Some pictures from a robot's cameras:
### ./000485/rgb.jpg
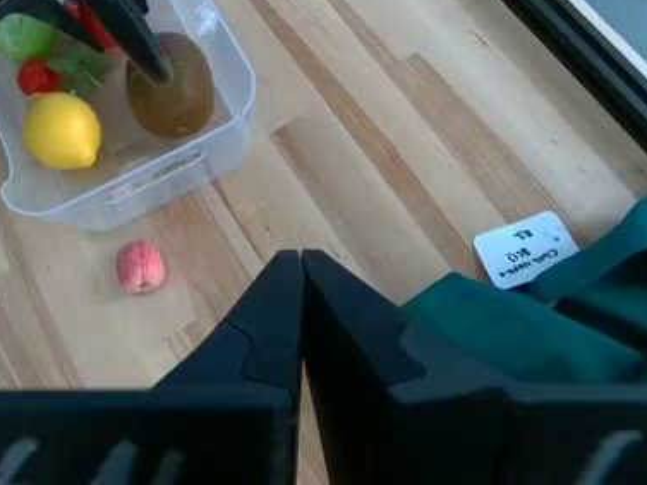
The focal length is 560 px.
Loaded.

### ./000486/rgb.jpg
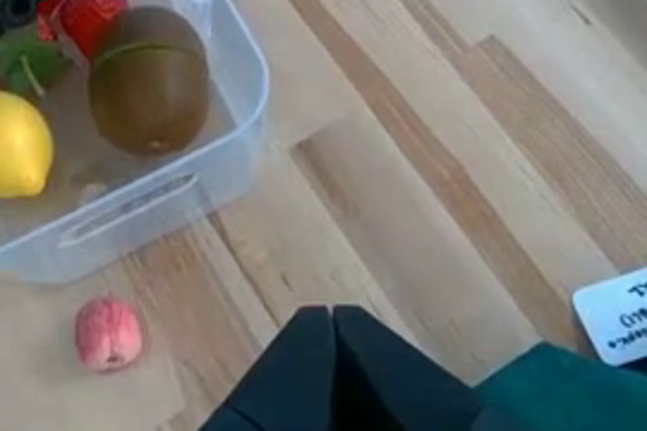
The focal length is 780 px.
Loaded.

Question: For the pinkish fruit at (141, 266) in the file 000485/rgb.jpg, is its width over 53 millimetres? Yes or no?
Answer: No.

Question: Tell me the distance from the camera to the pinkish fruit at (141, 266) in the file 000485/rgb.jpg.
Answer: Approximately 329 millimetres.

